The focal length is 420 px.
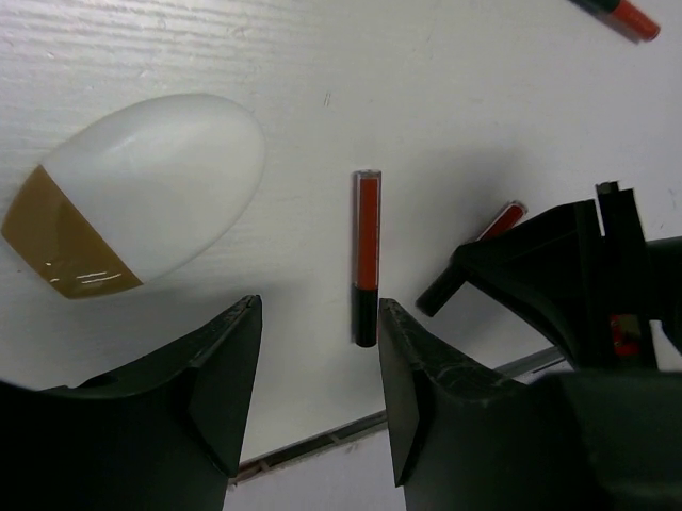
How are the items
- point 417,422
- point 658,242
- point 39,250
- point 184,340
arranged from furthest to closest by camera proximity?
point 658,242 > point 39,250 > point 184,340 > point 417,422

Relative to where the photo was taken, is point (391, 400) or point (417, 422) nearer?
point (417, 422)

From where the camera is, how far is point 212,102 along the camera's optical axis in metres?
0.163

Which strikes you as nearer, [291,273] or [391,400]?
[391,400]

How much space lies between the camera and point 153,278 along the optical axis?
0.169 metres

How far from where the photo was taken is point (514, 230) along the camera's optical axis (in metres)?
0.256

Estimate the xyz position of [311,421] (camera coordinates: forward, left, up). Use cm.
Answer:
(26.3, 1.3, -10.2)

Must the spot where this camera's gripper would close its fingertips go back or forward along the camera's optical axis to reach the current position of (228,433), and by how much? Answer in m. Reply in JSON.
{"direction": "back", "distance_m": 0.043}

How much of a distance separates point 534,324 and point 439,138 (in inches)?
4.76

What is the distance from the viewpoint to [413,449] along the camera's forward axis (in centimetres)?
8.3

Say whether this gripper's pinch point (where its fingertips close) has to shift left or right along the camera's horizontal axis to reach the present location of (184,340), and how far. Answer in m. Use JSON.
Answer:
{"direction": "left", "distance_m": 0.030}

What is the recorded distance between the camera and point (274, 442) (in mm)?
252

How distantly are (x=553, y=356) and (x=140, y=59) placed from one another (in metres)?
0.410

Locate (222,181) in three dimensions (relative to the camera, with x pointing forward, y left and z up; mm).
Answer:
(169, 45, 31)

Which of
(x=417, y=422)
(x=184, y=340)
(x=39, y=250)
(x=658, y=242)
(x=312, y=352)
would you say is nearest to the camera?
(x=417, y=422)

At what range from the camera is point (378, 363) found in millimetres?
278

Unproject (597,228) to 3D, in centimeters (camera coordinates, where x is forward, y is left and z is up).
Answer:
(20.9, -13.3, 1.6)

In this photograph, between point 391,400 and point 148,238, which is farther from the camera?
point 148,238

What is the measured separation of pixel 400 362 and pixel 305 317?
14.2cm

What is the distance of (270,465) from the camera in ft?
0.834

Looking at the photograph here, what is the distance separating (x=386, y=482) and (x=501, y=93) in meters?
0.286

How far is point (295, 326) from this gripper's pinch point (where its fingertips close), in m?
0.088

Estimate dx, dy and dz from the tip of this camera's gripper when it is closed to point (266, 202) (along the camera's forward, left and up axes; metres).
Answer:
(0.052, 0.026, 0.044)

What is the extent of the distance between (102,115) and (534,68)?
0.833ft

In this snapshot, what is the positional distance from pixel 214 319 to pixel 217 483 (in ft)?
0.135

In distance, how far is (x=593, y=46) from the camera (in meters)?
0.292

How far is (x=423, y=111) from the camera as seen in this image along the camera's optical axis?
0.233m
